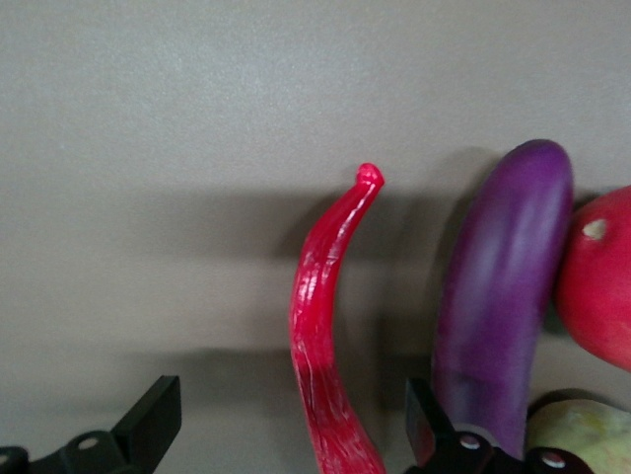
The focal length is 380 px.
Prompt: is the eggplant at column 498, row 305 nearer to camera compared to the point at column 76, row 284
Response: yes

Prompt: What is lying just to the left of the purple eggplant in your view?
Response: A red chili pepper

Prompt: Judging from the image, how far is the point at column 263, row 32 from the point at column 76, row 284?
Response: 13.4 cm

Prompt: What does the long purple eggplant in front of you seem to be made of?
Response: It looks like it is made of smooth, shiny plastic.

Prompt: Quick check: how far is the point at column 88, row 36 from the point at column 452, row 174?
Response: 15.6 cm

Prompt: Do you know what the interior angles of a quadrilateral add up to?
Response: The interior angles of a quadrilateral add up to 360 degrees.

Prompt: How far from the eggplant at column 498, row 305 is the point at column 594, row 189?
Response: 7.9 cm

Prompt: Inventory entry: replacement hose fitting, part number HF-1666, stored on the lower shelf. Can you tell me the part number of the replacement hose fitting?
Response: The part number of the hose fitting is HF-1666.

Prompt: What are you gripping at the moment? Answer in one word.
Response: Nothing

